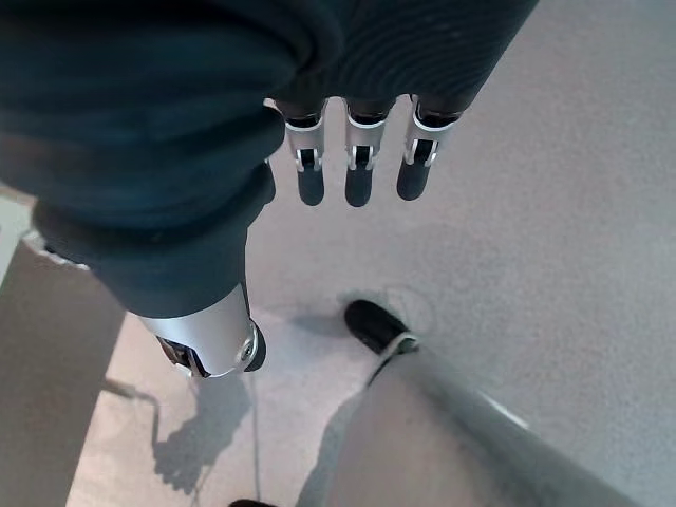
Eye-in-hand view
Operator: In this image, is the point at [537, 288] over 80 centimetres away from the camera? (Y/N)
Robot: N
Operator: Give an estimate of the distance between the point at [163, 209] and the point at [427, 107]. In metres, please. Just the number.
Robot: 0.103
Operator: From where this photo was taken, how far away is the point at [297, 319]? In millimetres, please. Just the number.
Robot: 605
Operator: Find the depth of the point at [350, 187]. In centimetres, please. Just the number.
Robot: 20.3
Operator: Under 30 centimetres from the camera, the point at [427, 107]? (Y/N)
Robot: Y
